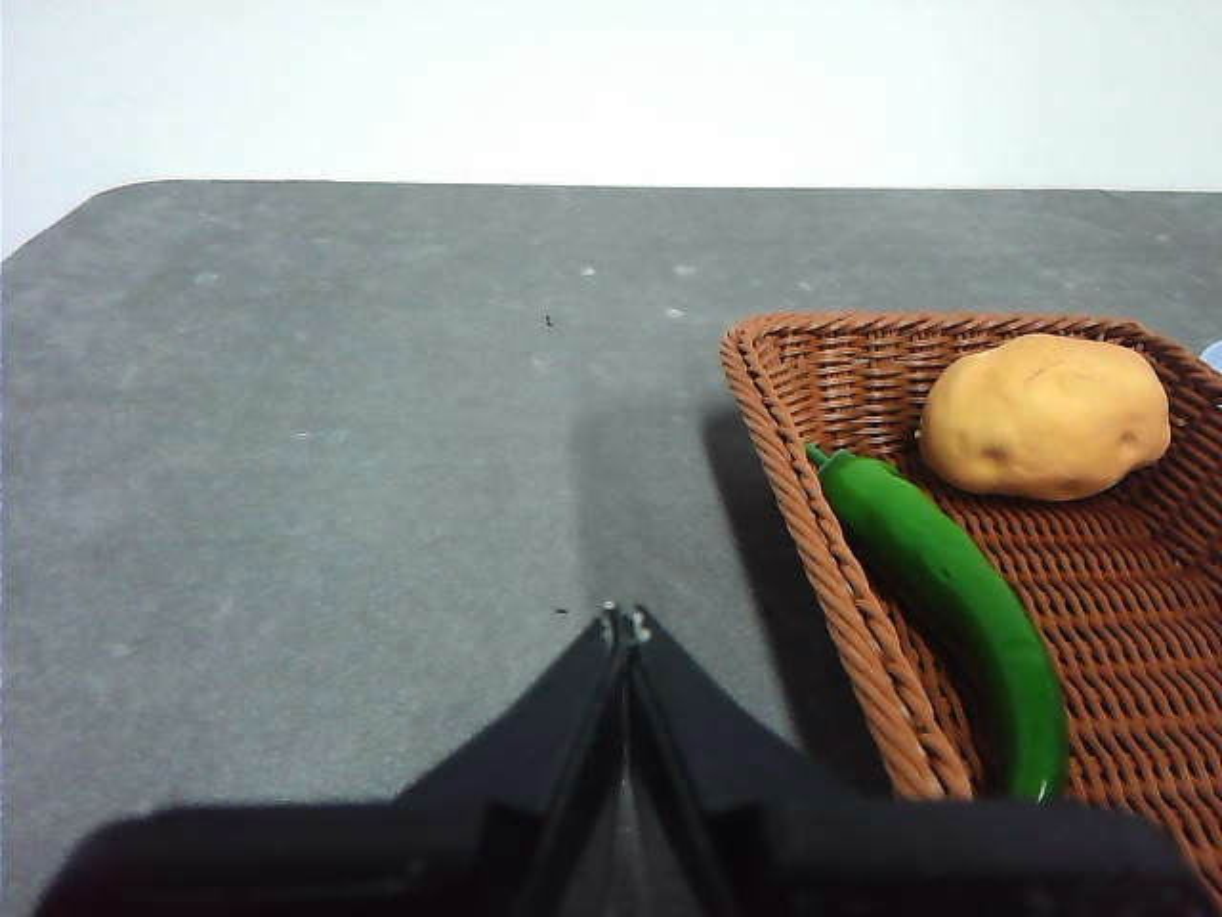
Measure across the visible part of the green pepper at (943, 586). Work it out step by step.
Actual size ≈ 12.5 cm
Edge pixels: (868, 459), (1063, 788)
Size in the image = √((1063 - 868)² + (788 - 459)²) = 382 px
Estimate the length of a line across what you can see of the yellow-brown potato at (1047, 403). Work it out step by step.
Actual size ≈ 6.3 cm
Edge pixels: (1038, 496), (1054, 337)
Size in the image = √((1054 - 1038)² + (496 - 337)²) = 160 px
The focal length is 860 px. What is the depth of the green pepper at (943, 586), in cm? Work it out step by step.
Distance from the camera = focal length × actual size / size in the image = 860 × 12.5 / 382 = 28.1 cm
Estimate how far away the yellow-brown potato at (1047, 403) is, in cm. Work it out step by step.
Distance from the camera = focal length × actual size / size in the image = 860 × 6.3 / 160 = 33.9 cm
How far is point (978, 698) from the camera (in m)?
0.254
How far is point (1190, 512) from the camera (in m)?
0.326
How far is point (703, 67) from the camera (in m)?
0.705
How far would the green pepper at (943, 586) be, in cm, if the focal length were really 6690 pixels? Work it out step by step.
Distance from the camera = focal length × actual size / size in the image = 6690 × 12.5 / 382 = 218.9 cm
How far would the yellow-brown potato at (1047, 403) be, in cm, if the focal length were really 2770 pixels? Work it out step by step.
Distance from the camera = focal length × actual size / size in the image = 2770 × 6.3 / 160 = 109.1 cm
